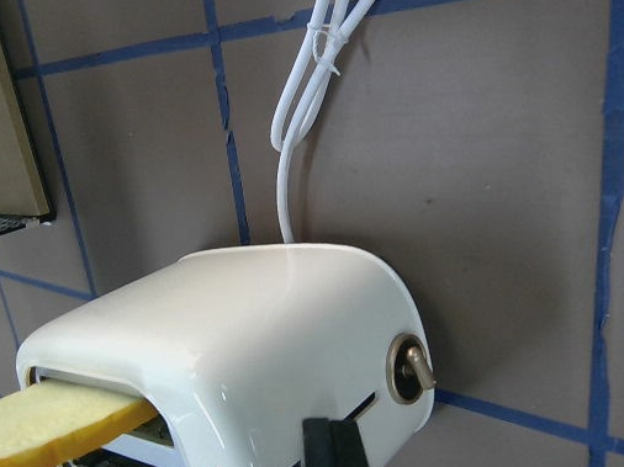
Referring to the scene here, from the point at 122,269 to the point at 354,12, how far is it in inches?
13.93

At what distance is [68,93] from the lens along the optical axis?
51.8cm

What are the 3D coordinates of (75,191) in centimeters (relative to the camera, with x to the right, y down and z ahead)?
(-23.5, -4.2, 56.3)

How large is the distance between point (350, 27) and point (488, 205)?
0.123 m

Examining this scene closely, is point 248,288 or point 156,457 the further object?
point 248,288

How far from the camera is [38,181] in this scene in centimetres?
58.9

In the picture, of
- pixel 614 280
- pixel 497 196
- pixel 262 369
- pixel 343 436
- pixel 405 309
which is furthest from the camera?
pixel 405 309

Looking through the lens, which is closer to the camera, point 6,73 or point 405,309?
point 405,309

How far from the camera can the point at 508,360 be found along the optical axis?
33.3cm

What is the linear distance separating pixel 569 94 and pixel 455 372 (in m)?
0.176

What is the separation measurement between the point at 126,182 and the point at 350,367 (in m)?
0.307

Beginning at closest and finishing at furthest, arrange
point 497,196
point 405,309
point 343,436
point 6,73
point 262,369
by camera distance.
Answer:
point 343,436
point 262,369
point 497,196
point 405,309
point 6,73

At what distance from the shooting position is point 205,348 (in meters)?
0.265

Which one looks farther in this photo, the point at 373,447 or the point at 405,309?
the point at 405,309

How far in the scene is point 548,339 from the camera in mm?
315

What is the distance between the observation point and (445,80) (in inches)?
12.02

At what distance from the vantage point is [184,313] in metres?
0.308

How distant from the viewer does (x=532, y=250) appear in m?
0.306

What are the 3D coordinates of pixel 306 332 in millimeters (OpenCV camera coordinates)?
(-3, 49, 285)

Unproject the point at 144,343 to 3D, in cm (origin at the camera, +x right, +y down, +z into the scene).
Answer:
(-8.2, 5.4, 27.9)

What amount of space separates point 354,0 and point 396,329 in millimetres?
184

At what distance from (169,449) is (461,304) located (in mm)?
182

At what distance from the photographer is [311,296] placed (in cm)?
30.7
